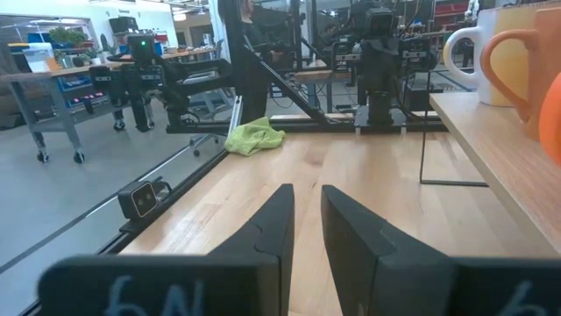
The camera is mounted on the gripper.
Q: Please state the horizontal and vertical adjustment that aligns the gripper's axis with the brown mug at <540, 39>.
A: Right: 0.180 metres / up: 0.063 metres.
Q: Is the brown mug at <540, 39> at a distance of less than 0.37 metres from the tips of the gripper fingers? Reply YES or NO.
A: YES.
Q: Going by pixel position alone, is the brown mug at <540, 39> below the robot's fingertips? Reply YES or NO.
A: NO.
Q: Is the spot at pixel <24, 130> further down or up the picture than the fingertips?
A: Up.
